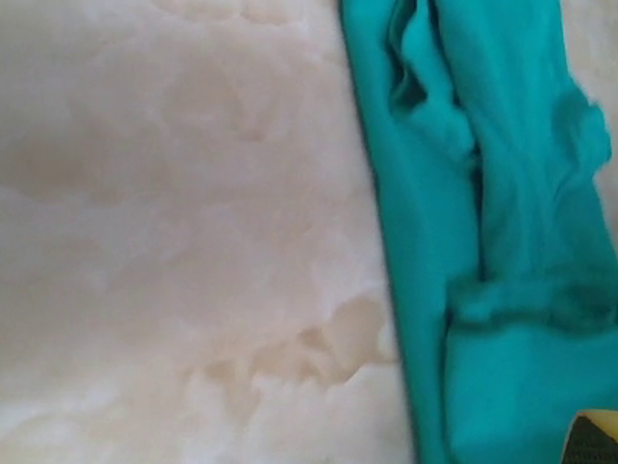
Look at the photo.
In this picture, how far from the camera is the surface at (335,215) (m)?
0.215 m.
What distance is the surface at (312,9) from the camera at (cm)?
22.6 cm.
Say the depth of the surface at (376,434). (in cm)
20.9 cm.
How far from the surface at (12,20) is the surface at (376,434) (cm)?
17.2 cm.
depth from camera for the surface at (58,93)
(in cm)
15.7 cm.
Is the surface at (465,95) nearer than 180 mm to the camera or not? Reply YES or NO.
NO.
